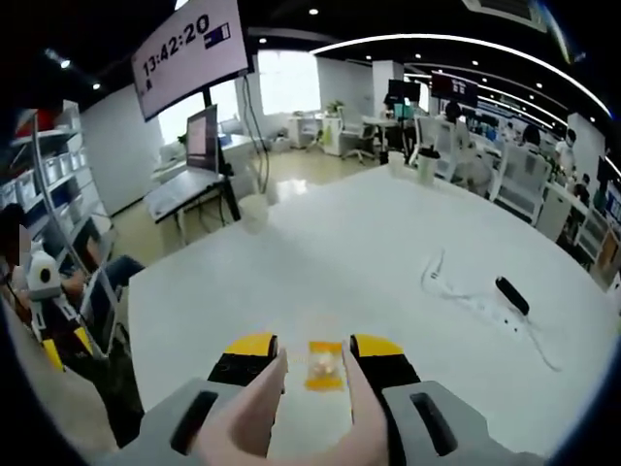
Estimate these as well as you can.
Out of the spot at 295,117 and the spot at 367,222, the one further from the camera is the spot at 295,117.
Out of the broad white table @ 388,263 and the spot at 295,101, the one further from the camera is the spot at 295,101.
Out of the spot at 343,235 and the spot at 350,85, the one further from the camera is the spot at 350,85.
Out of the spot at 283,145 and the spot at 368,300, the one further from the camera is the spot at 283,145.
